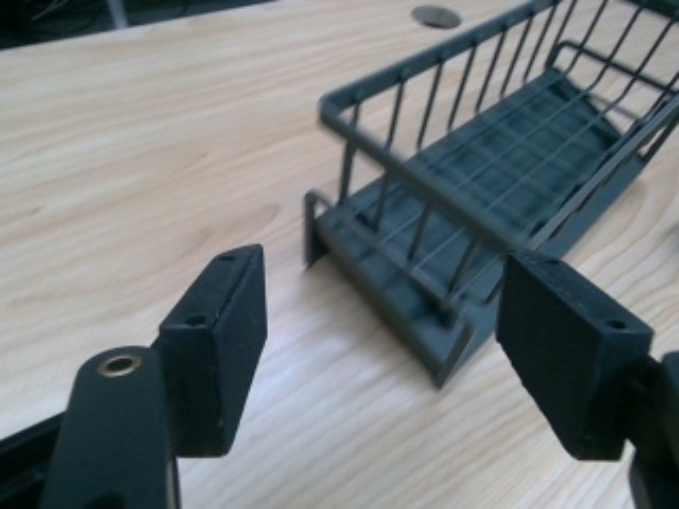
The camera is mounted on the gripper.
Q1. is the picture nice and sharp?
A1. no, it's a bit soft and blurry overall.

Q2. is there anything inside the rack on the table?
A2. no, it looks empty.

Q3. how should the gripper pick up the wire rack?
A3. close the jaws gently on the top rim and lift slowly so the wires don't bend.

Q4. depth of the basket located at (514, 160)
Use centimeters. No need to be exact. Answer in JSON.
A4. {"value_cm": 27}

